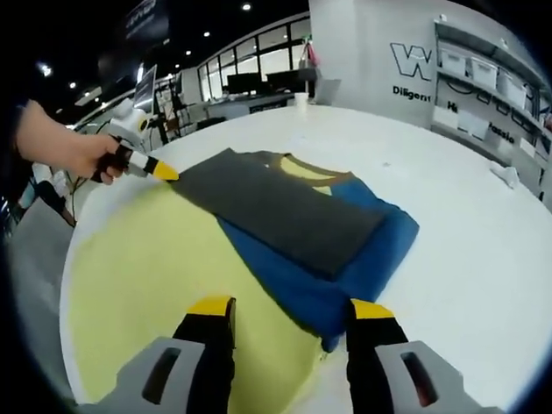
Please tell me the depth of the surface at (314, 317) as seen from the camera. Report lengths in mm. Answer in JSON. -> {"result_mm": 101}
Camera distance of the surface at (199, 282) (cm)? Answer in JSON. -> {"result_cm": 14.0}
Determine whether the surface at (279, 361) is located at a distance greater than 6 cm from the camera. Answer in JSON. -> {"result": true}
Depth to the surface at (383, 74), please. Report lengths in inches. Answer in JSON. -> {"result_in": 63.0}
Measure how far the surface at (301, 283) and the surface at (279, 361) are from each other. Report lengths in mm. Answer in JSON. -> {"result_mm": 60}
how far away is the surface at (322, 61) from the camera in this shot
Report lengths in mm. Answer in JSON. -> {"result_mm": 1919}
